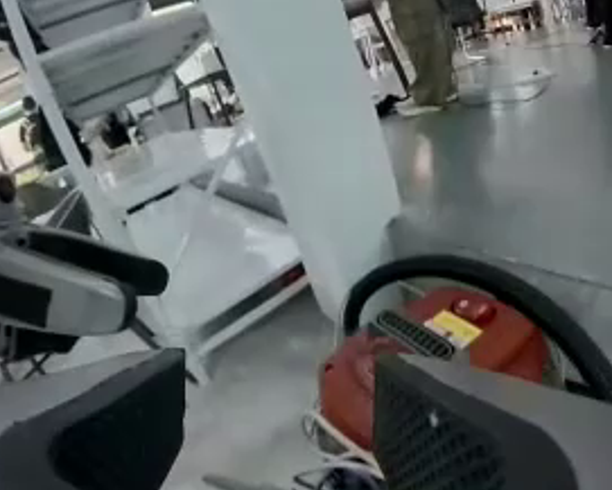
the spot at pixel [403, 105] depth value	1973 mm
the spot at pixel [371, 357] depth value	386 mm
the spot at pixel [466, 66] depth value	2804 mm
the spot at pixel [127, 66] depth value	1074 mm
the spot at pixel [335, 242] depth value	879 mm
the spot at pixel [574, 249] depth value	611 mm
